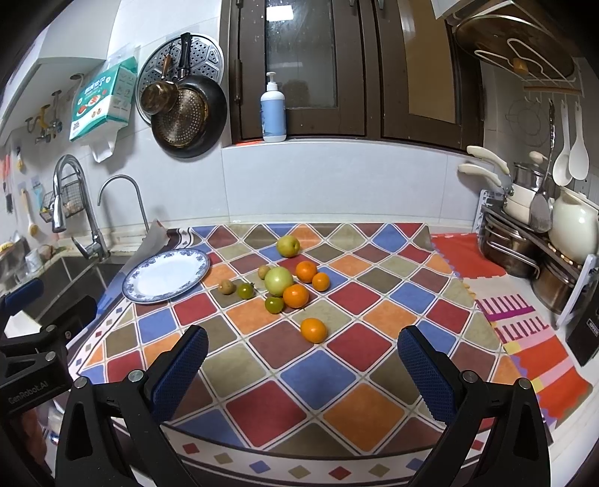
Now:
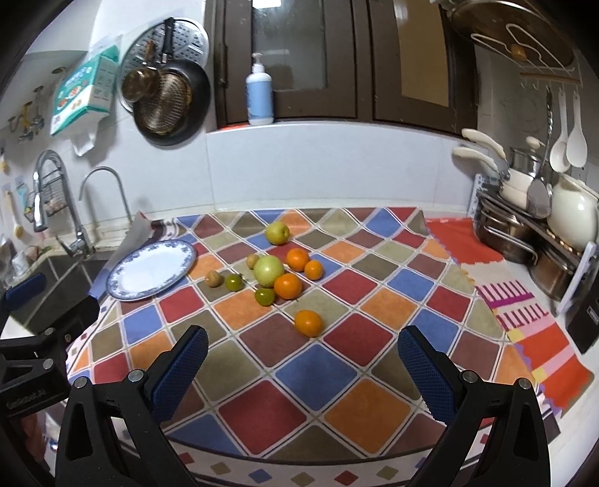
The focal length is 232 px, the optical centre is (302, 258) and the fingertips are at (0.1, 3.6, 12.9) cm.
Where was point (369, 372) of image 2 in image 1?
[368, 377]
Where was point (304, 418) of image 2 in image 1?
[304, 416]
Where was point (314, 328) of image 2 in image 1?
[318, 335]
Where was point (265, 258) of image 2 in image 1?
[276, 269]
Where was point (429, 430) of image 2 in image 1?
[421, 433]
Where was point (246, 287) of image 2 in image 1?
[257, 295]
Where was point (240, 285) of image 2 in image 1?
[251, 293]
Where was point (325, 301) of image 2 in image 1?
[330, 311]
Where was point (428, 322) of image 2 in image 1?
[426, 332]
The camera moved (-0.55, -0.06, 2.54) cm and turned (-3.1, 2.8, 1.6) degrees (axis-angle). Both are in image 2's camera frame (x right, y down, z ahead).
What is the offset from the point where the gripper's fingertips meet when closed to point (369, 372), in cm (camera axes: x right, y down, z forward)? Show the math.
In image 1: (368, 377)
Lens distortion: too large to triangulate
Depth by eye ≈ 23.2 cm
Right of the camera ≈ 7.6 cm
Down from the camera ≈ 12.9 cm
From the fingertips = (right, down, depth) - fingertips = (7.6, 12.9, 23.2) - (0.1, 3.6, 12.9) = (7.5, 9.3, 10.3) cm
If I closed now, would that point be between the fingertips? no
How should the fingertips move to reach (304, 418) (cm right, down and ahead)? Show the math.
In image 1: (304, 416)
Lens distortion: significant, but it mostly cancels in the depth
Without the rotation = (304, 416) rotated by (3.1, -2.8, -1.6) degrees = (297, 398)
Shift in y = 398 - 418 = -20 px
Pixels from centre = 398 - 258 = 140 px
Depth = (focal length · move down - pixels from centre · move ahead) / shift = (232 · (-0.06) - 140 · 2.54) / (-20) = (-13.92 - 355.6) / (-20) = -369.52 / (-20) = 18.5 cm
Right of the camera ≈ 0.2 cm
Down from the camera ≈ 15.4 cm
From the fingertips = (right, down, depth) - fingertips = (0.2, 15.4, 18.5) - (0.1, 3.6, 12.9) = (0.1, 11.8, 5.6) cm
If I closed now, would that point be between the fingertips? no
